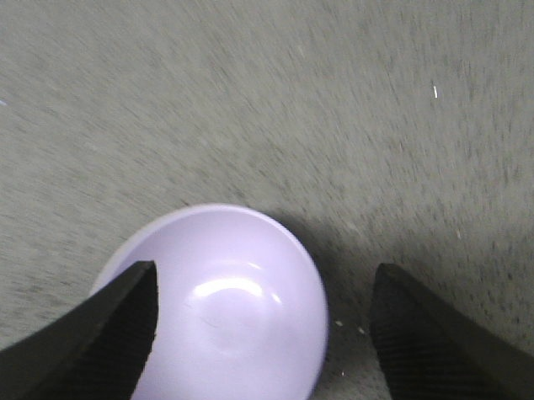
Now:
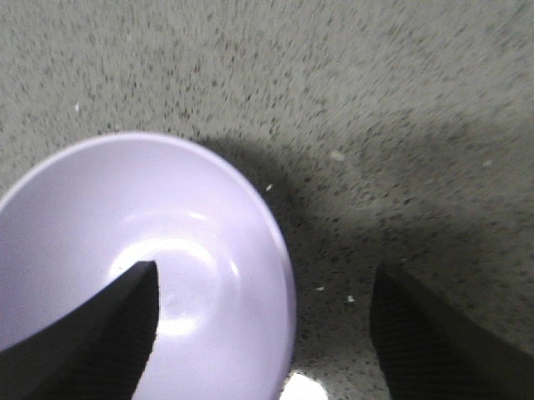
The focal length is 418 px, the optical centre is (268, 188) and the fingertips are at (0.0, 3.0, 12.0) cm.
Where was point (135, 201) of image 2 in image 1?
[209, 254]
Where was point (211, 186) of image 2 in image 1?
[266, 243]
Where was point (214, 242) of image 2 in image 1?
[265, 285]
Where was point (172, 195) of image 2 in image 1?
[236, 250]
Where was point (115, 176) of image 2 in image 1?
[199, 236]
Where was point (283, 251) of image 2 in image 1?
[320, 290]
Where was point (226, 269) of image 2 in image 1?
[272, 306]
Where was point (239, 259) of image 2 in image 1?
[284, 299]
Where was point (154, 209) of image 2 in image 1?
[222, 260]
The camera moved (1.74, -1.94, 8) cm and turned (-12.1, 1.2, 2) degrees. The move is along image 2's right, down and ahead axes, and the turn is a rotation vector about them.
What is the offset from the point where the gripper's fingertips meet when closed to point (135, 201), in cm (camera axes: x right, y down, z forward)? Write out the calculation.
Match in image 1: (209, 254)
Lens distortion: small
Corrected for the turn = (209, 254) rotated by (12.1, -1.2, -2) degrees = (202, 167)
Shift in x = 202 - 135 = 67 px
Pixels from centre = 202 - 268 = -66 px
Depth = (focal length * move right - pixels from centre * move ahead) / shift = (418 * 1.74 - (-66) * 8) / 67 = (727.32 - (-528)) / 67 = 1255.32 / 67 = 18.7 cm
Right of the camera = (x - centre x) * depth / focal length = (135 - 268) * 18.7 / 418 = -6.0 cm
Down from the camera = (y - centre y) * depth / focal length = (201 - 188) * 18.7 / 418 = 0.6 cm
Offset = (right, down, depth) - fingertips = (-6.0, 0.6, 18.7) - (0.0, 3.0, 12.0) = (-6.0, -2.4, 6.7) cm
Between the fingers? no
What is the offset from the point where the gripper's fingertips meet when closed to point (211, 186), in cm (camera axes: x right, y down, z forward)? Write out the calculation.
Match in image 1: (266, 243)
Lens distortion: small
Corrected for the turn = (266, 243) rotated by (12.1, -1.2, -2) degrees = (258, 155)
Shift in x = 258 - 211 = 47 px
Pixels from centre = 258 - 268 = -10 px
Depth = (focal length * move right - pixels from centre * move ahead) / shift = (418 * 1.74 - (-10) * 8) / 47 = (727.32 - (-80)) / 47 = 807.32 / 47 = 17.2 cm
Right of the camera = (x - centre x) * depth / focal length = (211 - 268) * 17.2 / 418 = -2.3 cm
Down from the camera = (y - centre y) * depth / focal length = (186 - 188) * 17.2 / 418 = -0.1 cm
Offset = (right, down, depth) - fingertips = (-2.3, -0.1, 17.2) - (0.0, 3.0, 12.0) = (-2.3, -3.1, 5.2) cm
Between the fingers? no
